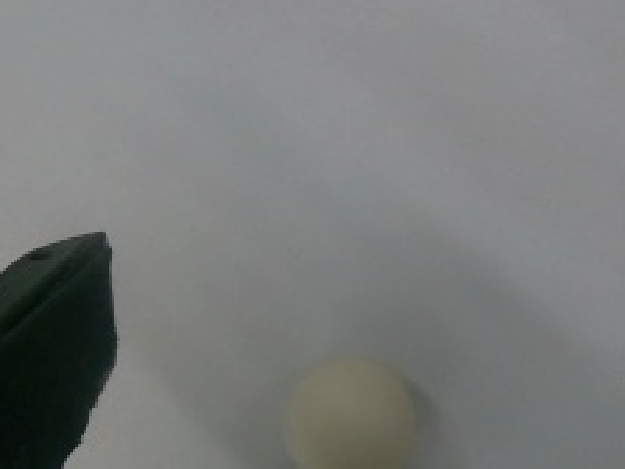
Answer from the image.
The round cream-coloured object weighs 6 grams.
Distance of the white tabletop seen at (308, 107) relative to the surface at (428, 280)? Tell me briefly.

roughly 9.2cm

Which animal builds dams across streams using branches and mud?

The beaver

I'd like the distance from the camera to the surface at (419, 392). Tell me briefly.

About 21.1cm from the camera.

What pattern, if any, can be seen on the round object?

None, it looks plain

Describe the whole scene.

A pale, cream-coloured round object rests on a plain light grey or white surface, near the bottom of the view. A dark, pointed shape, probably part of the gripper, comes in from the left edge. The picture is slightly blurry, with soft shadows across the surface.

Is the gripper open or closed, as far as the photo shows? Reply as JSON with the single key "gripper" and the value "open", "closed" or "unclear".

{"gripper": "unclear"}

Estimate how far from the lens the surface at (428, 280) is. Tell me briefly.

Around 23.0cm.

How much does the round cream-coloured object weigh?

6 grams

